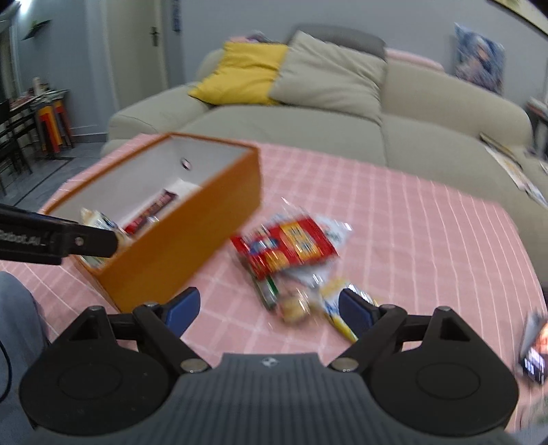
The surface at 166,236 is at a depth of 26 cm.
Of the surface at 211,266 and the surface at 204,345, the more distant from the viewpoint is the surface at 211,266.
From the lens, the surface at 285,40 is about 105 cm away.
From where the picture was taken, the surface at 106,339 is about 6 cm away.
